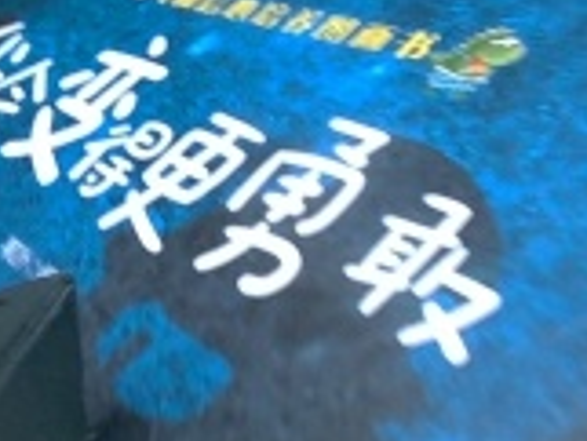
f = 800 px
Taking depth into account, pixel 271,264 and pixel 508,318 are 31 mm apart.
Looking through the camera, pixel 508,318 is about 85 mm away.
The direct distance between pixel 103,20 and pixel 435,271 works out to 126 mm.
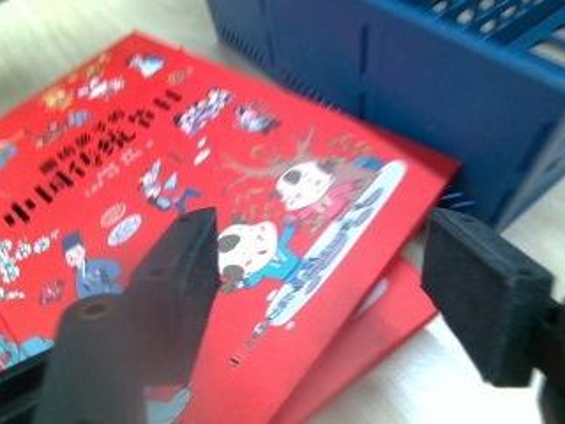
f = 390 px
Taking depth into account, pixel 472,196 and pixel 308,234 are 77 mm apart.
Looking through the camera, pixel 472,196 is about 169 mm away.
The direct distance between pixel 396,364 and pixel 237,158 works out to 116 mm.
